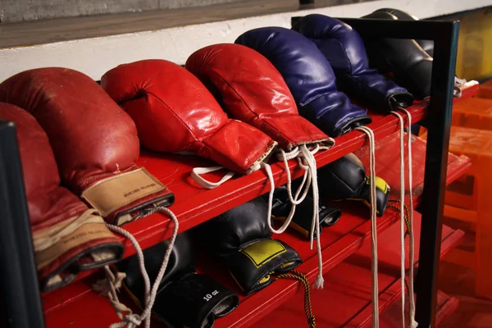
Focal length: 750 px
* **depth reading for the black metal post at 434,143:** 1.75 m
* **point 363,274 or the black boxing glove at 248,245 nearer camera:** The black boxing glove at 248,245
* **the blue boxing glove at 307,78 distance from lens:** 1.54 m
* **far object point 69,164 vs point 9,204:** Point 69,164
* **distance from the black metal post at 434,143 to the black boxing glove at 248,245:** 0.53 m
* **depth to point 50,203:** 1.16 m
